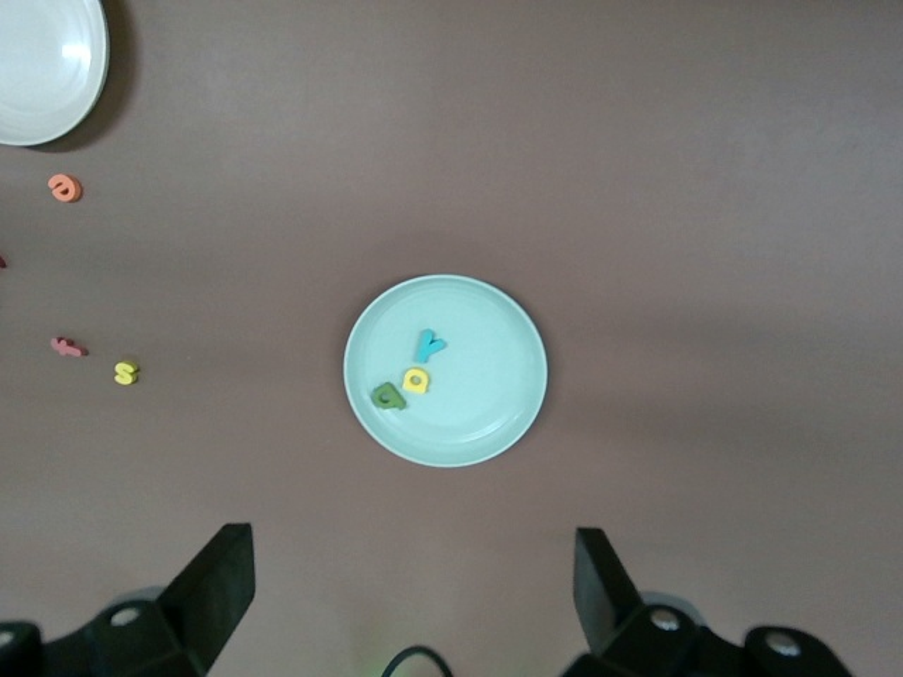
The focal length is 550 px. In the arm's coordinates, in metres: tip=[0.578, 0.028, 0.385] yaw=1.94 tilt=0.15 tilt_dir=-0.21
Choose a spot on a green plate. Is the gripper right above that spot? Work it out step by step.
Green plate: pixel (445, 371)
Going straight down, the gripper lands at: (472, 308)
Error right in the image ≈ -0.028 m
Error up in the image ≈ -0.065 m
Image right, in the arm's axes = (cos(yaw), sin(yaw)) = (cos(1.94), sin(1.94)) = (-0.361, 0.933)
Image up, in the arm's axes = (-sin(yaw), cos(yaw)) = (-0.933, -0.361)
Move = error right × image right + error up × image up = -0.028 × (-0.361, 0.933) + (-0.065) × (-0.933, -0.361) = (0.071, -0.003) m
Target = tip + move = (0.578, 0.028) + (0.071, -0.003) = (0.649, 0.025) m
Length of the move = √(0.071² + (-0.003)²) = 0.071 m
Lined up (within 0.02 m)? 0.071 ≥ 0.02, so no
